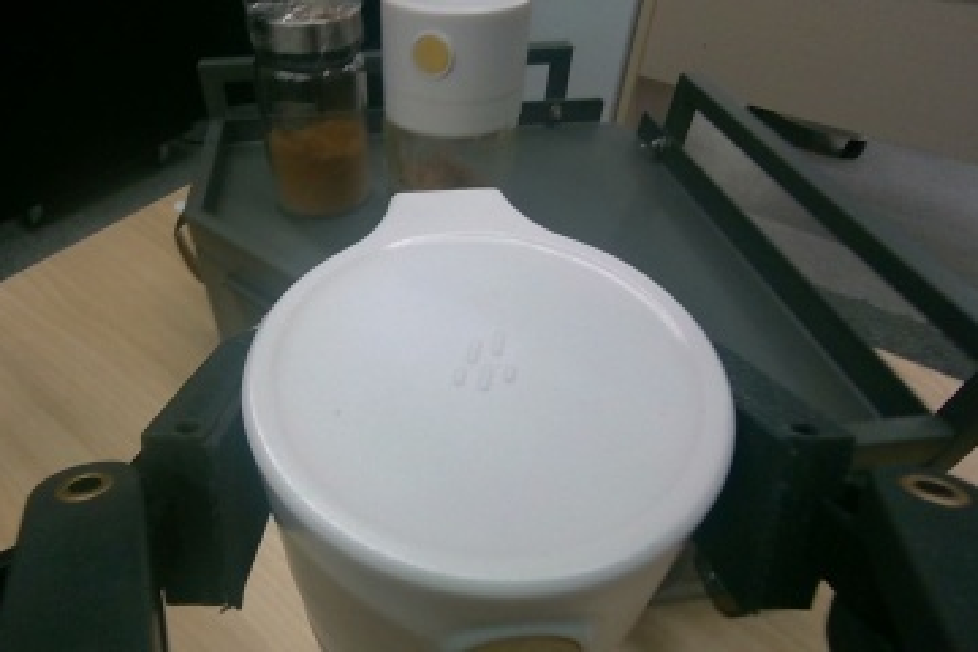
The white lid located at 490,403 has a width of 2.4 inches.
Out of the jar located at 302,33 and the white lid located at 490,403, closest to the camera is the white lid.
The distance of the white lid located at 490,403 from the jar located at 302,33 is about 9.6 inches.
